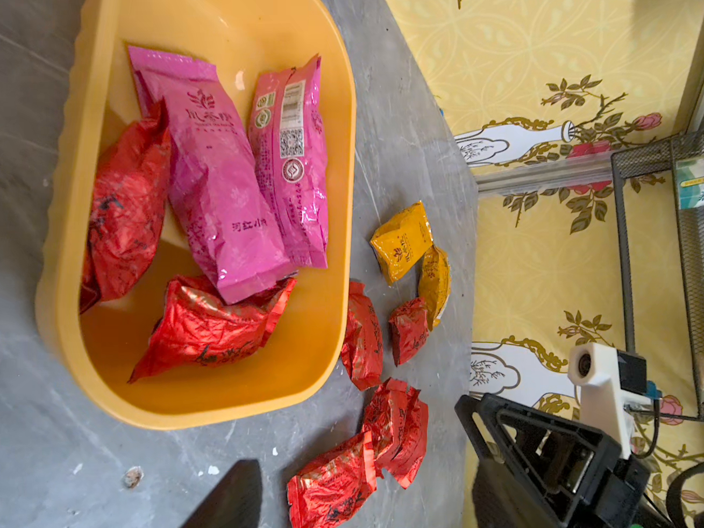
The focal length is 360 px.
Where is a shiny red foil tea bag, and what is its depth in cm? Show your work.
Position in the image: (206, 332)
Opposite edges: (201, 276), (219, 365)
Apparent size = √((219 − 201)² + (365 − 276)²) = 91 px
True size ≈ 4.9 cm
Depth = focal length × true size ÷ apparent size = 360 × 4.9 ÷ 91 = 19.4 cm
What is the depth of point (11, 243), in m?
0.16
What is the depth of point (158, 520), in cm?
20.5
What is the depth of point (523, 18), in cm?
51.8
